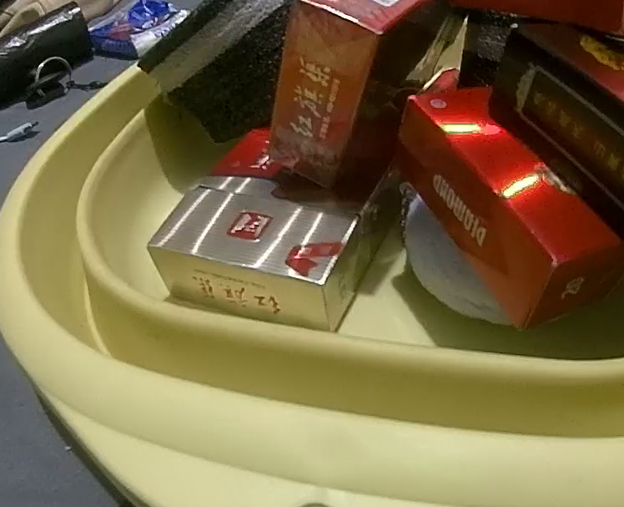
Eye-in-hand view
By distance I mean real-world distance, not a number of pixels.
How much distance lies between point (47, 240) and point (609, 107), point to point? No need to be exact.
About 15 cm apart.

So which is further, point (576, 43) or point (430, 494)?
It would be point (576, 43).

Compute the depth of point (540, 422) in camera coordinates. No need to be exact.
Around 9 cm.

